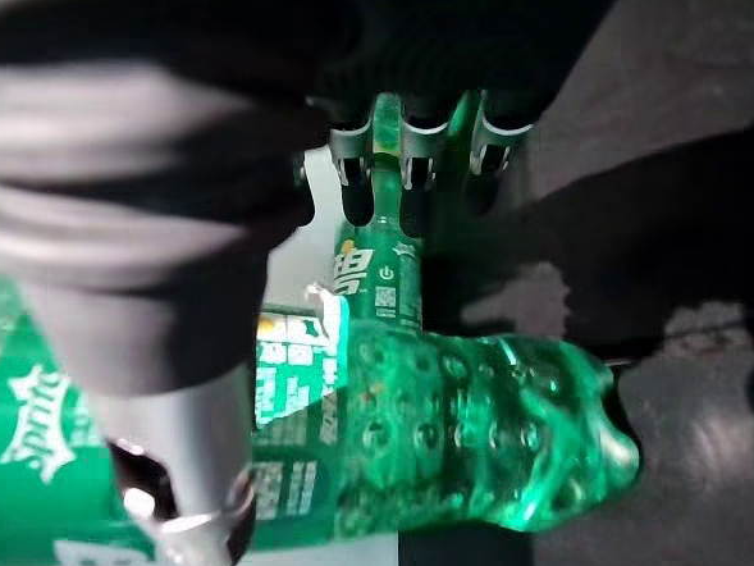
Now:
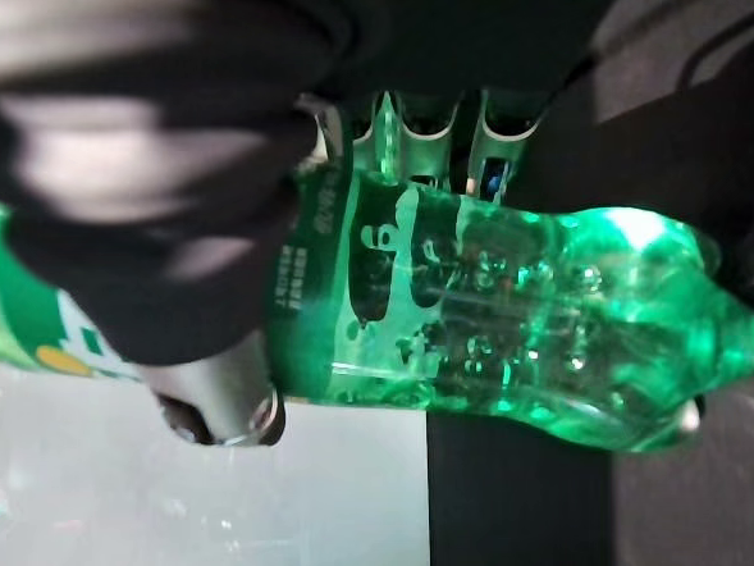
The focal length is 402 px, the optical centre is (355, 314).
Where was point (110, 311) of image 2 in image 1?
on the gripper
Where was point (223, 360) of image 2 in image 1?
on the gripper
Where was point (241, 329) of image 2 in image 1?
on the gripper
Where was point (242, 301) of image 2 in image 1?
on the gripper
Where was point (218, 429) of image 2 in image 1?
on the gripper
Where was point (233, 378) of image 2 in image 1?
on the gripper
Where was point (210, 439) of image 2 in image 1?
on the gripper
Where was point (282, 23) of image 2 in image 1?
on the gripper
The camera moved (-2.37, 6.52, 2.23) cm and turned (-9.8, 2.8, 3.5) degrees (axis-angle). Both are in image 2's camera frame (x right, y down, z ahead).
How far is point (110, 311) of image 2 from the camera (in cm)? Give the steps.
Match in image 1: it moves with the camera, so can't triangulate
Estimated depth ≈ 6.0 cm
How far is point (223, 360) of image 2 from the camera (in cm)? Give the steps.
Match in image 1: it moves with the camera, so can't triangulate
Estimated depth ≈ 7.1 cm
